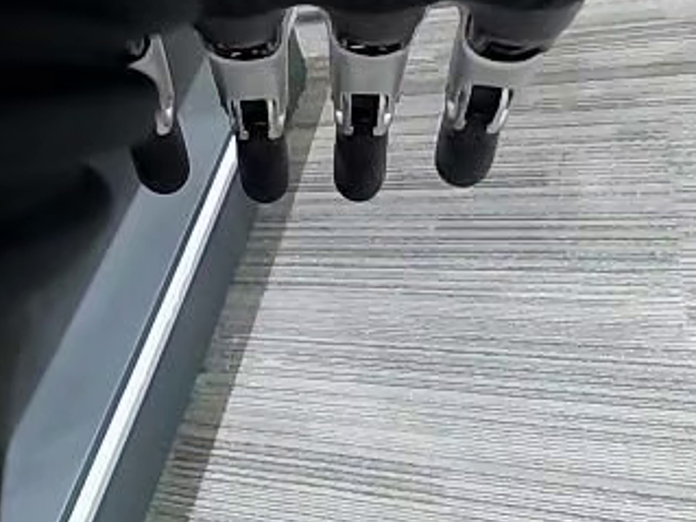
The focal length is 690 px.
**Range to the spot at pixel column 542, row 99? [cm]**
about 77.2 cm

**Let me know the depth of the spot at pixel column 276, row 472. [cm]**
about 62.1 cm

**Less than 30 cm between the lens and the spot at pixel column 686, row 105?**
no

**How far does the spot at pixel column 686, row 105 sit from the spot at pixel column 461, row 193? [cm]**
about 24.1 cm

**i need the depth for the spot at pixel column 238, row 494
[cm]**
about 61.8 cm

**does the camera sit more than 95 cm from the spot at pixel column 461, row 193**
no

